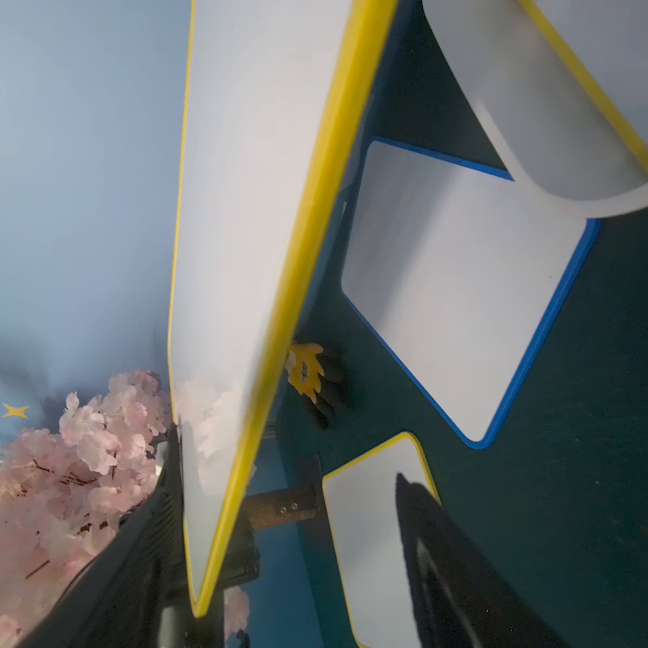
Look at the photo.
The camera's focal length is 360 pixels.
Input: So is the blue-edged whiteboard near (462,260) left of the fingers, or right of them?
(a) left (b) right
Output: (b) right
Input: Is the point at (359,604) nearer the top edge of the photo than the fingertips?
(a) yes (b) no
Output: (b) no
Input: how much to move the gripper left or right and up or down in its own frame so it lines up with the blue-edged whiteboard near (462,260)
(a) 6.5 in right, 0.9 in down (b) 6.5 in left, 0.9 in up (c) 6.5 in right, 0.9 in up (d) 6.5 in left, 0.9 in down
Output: (a) 6.5 in right, 0.9 in down
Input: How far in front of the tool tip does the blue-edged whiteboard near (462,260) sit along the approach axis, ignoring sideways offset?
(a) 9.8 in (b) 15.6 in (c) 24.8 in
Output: (a) 9.8 in
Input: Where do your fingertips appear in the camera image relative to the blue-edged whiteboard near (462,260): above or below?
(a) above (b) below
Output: (b) below
